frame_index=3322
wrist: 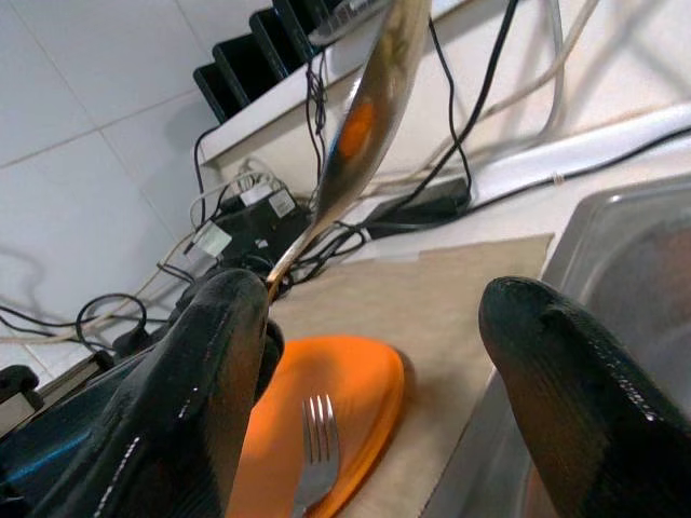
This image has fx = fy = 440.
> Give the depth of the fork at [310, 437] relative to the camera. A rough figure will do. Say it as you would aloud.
eleven inches
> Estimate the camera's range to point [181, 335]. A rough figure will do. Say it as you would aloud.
three inches
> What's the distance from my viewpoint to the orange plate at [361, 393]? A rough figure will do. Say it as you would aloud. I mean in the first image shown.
eleven inches
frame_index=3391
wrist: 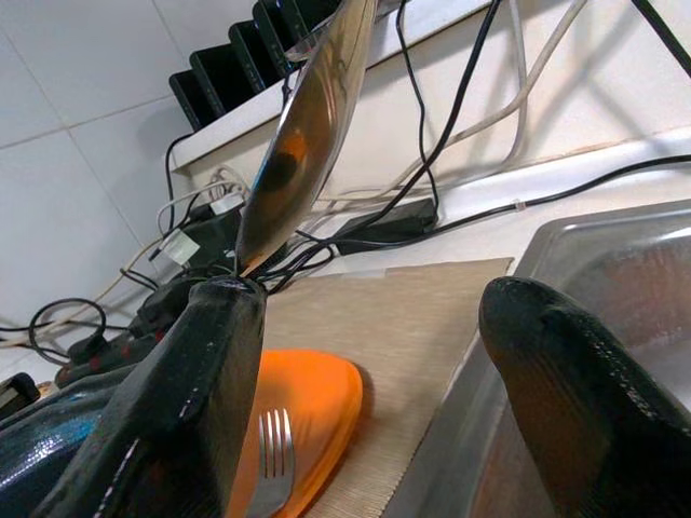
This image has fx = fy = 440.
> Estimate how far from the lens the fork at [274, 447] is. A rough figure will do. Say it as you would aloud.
eleven inches
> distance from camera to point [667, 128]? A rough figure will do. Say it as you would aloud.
fifteen inches
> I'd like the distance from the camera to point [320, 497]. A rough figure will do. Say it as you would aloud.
nine inches
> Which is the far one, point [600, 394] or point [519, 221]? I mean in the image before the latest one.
point [519, 221]
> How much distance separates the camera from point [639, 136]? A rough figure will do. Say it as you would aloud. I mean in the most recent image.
sixteen inches
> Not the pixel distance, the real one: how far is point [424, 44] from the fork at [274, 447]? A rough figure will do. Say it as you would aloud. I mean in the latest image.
sixteen inches
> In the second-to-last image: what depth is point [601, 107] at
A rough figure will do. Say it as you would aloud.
sixteen inches
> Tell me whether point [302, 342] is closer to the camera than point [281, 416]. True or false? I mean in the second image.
false
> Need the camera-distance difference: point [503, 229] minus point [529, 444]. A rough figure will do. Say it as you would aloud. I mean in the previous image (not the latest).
fourteen inches
